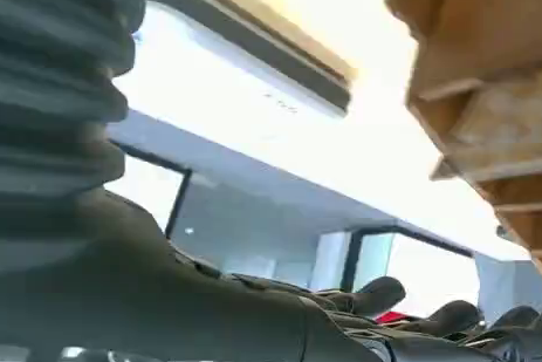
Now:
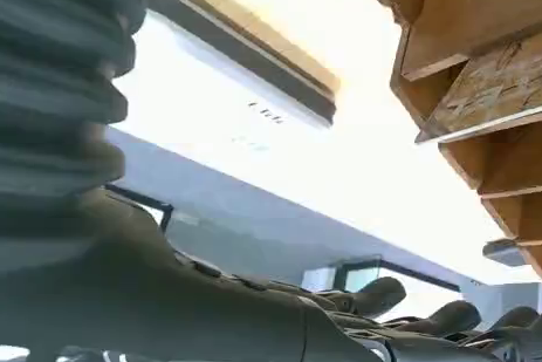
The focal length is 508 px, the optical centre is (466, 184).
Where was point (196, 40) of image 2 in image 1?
[212, 34]
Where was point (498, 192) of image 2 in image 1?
[510, 205]
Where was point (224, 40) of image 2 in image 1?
[239, 33]
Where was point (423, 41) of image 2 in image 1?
[438, 59]
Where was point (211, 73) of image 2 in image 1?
[227, 65]
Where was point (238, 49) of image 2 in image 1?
[253, 42]
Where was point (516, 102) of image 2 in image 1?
[529, 150]
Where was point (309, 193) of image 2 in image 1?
[324, 174]
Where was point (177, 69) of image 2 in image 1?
[194, 61]
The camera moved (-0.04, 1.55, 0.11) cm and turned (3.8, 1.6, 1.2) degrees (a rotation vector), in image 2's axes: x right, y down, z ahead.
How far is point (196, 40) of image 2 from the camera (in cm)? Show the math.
Same point in image 1: (212, 34)
Lens distortion: small
With the camera's turn undone = (212, 34) rotated by (-3.8, -1.6, -1.2) degrees = (196, 74)
Shift in y = 74 − 40 = 34 px
Pixels from centre = 74 − 184 = -110 px
Depth = (focal length × move down − pixels from centre × move ahead) ÷ shift = (508 × 1.55 − (-110) × 0.11) ÷ 34 = (787.4 − (-12.1)) ÷ 34 = 799.5 ÷ 34 = 23.5 cm
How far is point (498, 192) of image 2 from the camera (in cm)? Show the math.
Same point in image 1: (510, 205)
Lens distortion: small
With the camera's turn undone = (510, 205) rotated by (-3.8, -1.6, -1.2) degrees = (497, 238)
Shift in y = 238 − 192 = 46 px
Pixels from centre = 238 − 184 = 54 px
Depth = (focal length × move down − pixels from centre × move ahead) ÷ shift = (508 × 1.55 − 54 × 0.11) ÷ 46 = (787.4 − 5.94) ÷ 46 = 781.46 ÷ 46 = 17.0 cm
